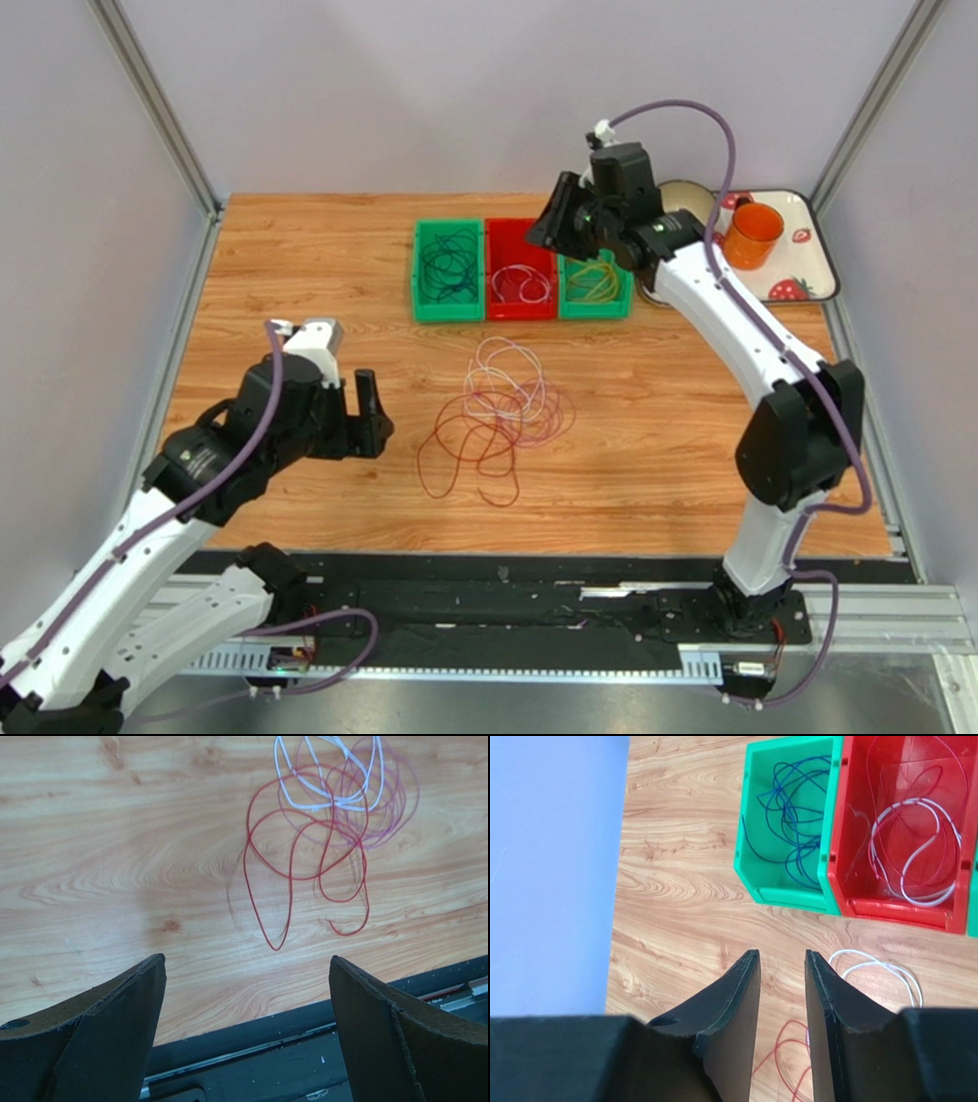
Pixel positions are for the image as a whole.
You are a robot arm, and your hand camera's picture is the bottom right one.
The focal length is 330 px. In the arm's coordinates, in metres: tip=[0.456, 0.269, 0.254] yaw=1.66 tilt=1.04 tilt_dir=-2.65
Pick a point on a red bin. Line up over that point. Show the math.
Red bin: at (901, 912)
Spot straight below the gripper: (911, 940)
Error right in the image ≈ 0.001 m
Error up in the image ≈ 0.027 m
Image right, in the arm's axes = (cos(yaw), sin(yaw)) = (cos(1.66), sin(1.66)) = (-0.089, 0.996)
Image up, in the arm's axes = (-sin(yaw), cos(yaw)) = (-0.996, -0.089)
Move = error right * image right + error up * image up = 0.001 * (-0.089, 0.996) + 0.027 * (-0.996, -0.089) = (-0.027, -0.001) m
Goal = tip + move = (0.456, 0.269) + (-0.027, -0.001) = (0.429, 0.268) m
Length of the move = sqrt((-0.027)^2 + (-0.001)^2) = 0.027 m
Lined up before the move (within 0.02 m)? 0.027 >= 0.02, so no
